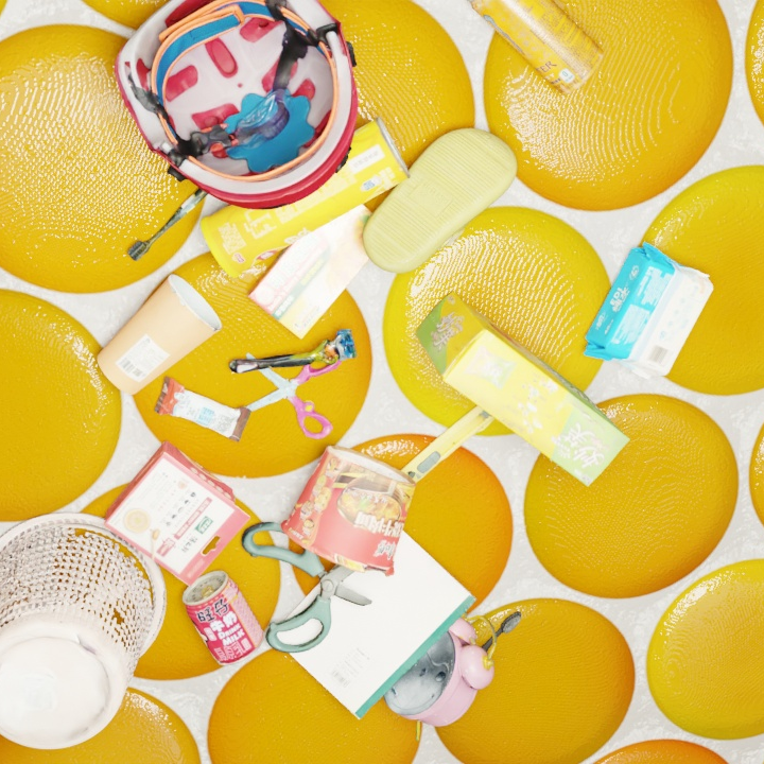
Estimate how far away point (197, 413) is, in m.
1.082
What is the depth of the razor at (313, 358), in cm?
107.5
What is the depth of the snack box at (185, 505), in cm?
111.9
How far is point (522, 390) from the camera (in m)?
1.019
